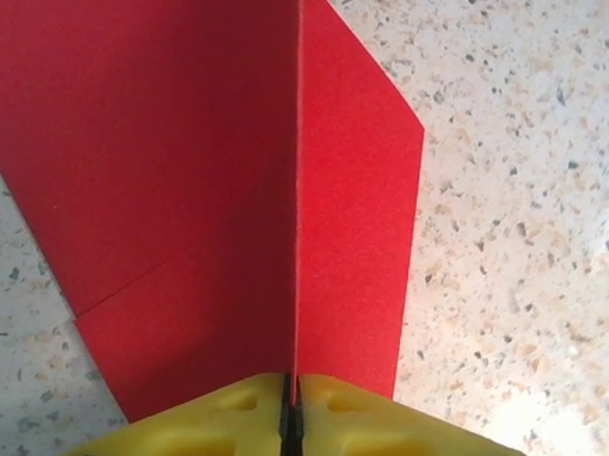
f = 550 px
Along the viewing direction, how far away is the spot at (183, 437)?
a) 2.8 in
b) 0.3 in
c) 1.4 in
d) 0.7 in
a) 2.8 in
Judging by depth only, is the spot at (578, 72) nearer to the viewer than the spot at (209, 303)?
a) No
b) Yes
a) No
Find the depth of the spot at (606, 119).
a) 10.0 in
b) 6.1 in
b) 6.1 in
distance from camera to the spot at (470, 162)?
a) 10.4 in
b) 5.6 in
b) 5.6 in
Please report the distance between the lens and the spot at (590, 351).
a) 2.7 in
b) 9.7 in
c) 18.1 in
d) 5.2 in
d) 5.2 in
